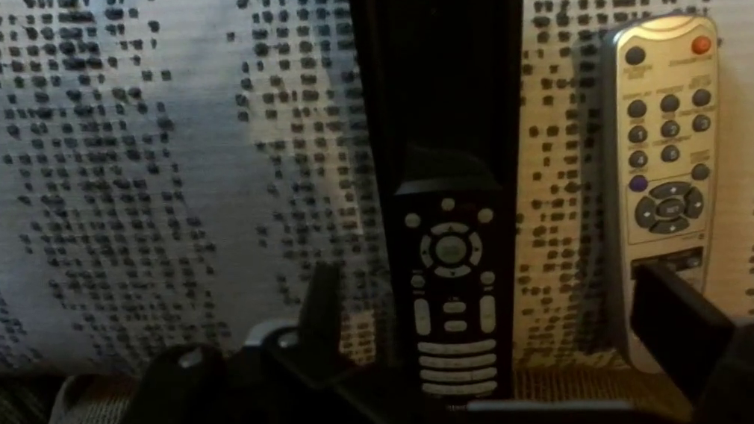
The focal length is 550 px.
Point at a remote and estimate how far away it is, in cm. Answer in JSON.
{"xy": [660, 51], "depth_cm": 21.7}
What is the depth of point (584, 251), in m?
0.263
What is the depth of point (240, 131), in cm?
23.6
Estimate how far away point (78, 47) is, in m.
0.234
